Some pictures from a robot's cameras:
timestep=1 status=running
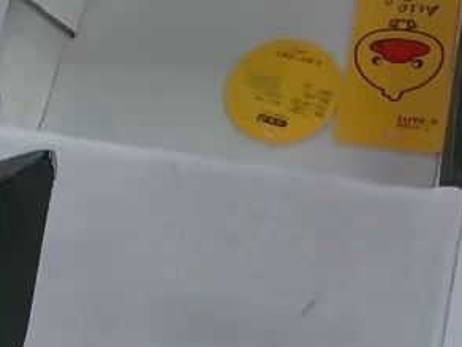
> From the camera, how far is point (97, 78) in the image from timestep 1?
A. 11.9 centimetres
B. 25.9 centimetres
B. 25.9 centimetres
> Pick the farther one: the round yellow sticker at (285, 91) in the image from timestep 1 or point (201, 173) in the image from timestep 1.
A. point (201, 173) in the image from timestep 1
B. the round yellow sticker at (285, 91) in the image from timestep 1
B. the round yellow sticker at (285, 91) in the image from timestep 1
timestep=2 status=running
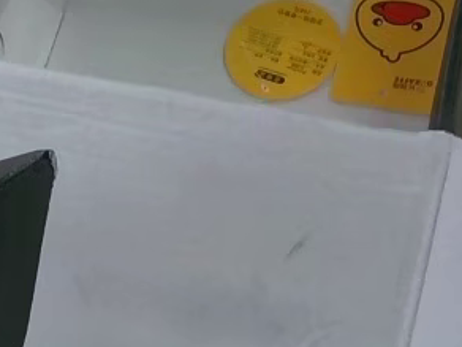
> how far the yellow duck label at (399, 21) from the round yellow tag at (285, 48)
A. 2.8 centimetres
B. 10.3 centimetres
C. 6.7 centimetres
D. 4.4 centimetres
D. 4.4 centimetres
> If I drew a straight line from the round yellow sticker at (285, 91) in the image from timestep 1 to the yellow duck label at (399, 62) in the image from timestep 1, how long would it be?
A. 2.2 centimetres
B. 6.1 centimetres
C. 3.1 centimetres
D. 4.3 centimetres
D. 4.3 centimetres
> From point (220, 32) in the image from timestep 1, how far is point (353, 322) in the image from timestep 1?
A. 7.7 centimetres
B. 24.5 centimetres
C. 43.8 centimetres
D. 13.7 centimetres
D. 13.7 centimetres
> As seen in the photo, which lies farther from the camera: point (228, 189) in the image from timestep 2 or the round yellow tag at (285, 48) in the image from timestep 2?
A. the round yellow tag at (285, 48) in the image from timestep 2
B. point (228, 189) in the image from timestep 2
A. the round yellow tag at (285, 48) in the image from timestep 2
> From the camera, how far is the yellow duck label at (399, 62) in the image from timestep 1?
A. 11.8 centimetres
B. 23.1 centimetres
B. 23.1 centimetres
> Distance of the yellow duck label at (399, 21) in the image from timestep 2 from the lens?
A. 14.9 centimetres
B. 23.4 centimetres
B. 23.4 centimetres
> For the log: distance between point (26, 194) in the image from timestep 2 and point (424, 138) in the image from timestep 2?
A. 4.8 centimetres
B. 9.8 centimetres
B. 9.8 centimetres
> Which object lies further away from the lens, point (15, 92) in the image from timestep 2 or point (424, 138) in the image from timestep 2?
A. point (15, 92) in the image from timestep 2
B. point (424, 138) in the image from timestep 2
A. point (15, 92) in the image from timestep 2
